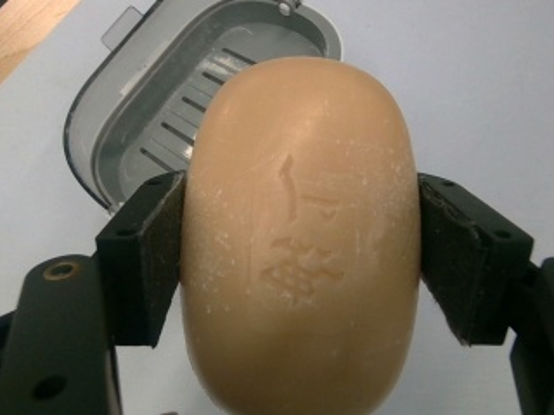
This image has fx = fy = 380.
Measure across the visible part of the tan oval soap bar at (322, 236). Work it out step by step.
Physical size ≈ 5.7 cm
Edge pixels: (182, 236), (418, 236)
Size in pixels = 418 - 182 = 236 px
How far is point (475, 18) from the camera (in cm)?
21.4
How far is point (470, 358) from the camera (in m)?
0.182
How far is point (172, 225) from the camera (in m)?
0.088
